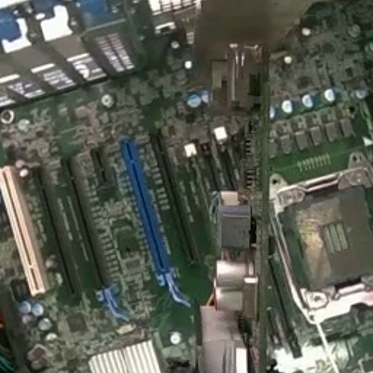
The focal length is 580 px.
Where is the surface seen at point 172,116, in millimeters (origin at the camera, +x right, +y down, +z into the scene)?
(-9, -47, 384)

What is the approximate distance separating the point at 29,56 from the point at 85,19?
0.039 metres

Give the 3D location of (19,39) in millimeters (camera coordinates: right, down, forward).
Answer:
(-80, -70, 279)

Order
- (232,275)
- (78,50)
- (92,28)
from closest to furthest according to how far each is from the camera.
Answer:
(232,275)
(92,28)
(78,50)

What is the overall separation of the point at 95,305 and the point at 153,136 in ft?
0.391

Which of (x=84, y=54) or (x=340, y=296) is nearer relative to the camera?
(x=84, y=54)

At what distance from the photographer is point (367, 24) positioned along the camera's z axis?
38.2 cm

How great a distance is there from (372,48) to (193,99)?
0.122 metres

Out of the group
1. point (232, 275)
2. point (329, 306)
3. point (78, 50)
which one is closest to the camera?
point (232, 275)

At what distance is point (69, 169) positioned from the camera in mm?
382

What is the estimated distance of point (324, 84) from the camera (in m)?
0.382

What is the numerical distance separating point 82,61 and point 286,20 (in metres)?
0.224

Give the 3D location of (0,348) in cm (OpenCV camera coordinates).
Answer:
(-11.5, 10.1, 35.3)

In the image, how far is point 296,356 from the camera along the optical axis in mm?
364

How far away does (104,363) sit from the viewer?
376mm

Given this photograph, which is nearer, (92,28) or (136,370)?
(92,28)

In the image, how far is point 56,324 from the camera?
0.384m

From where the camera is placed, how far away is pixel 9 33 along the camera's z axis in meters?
0.270

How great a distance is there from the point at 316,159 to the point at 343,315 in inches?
4.14

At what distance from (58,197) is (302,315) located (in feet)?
0.592

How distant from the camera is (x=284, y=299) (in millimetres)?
379

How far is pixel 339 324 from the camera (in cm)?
37.8

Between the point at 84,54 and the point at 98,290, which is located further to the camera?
the point at 98,290
